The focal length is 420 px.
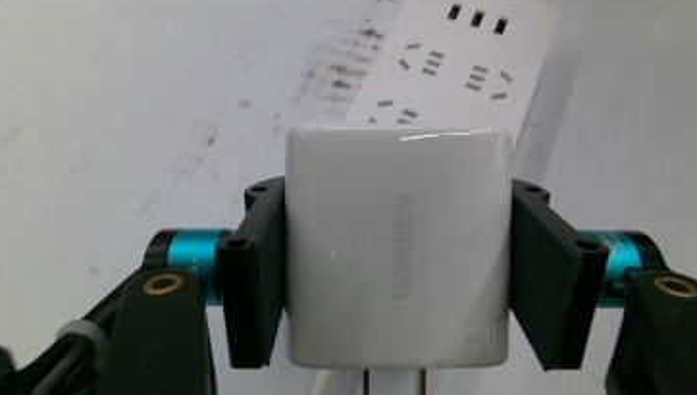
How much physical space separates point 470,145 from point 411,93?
0.144m

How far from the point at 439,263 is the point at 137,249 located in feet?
0.639

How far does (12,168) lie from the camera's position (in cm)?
25.0

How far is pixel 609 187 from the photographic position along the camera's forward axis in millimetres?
229

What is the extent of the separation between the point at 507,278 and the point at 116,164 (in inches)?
9.35

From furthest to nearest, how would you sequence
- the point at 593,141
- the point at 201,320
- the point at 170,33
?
the point at 170,33
the point at 593,141
the point at 201,320

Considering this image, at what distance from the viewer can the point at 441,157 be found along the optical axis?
0.087m

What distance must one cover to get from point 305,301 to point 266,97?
0.646 feet

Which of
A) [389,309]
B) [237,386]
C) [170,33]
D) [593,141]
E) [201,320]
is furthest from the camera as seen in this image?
[170,33]

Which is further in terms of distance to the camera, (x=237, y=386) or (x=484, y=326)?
(x=237, y=386)

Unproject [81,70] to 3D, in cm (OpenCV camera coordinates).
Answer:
(-17.6, -8.4, 27.7)

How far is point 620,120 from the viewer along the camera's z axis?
245 millimetres

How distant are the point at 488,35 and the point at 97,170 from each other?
24.0 centimetres

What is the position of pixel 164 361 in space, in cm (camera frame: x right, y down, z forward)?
(-2.4, 2.1, 5.3)

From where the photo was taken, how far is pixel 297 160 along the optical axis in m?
0.090

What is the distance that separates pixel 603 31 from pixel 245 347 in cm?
30.2

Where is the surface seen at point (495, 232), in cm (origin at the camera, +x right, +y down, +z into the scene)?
(3.0, 0.7, 8.5)

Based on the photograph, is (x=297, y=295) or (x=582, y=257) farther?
(x=297, y=295)

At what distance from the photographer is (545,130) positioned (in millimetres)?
244

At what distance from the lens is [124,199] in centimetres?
23.9

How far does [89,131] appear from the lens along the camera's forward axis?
0.258m

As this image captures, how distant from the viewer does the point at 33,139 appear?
0.844ft

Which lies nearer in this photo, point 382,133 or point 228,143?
point 382,133
